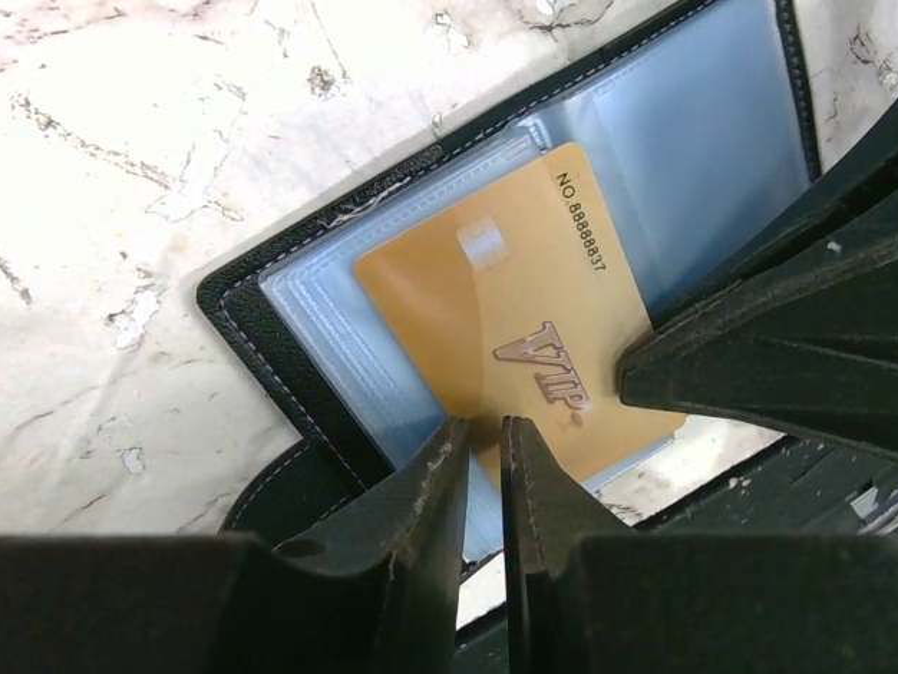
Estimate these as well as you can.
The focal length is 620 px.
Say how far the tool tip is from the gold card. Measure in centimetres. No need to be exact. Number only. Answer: 3
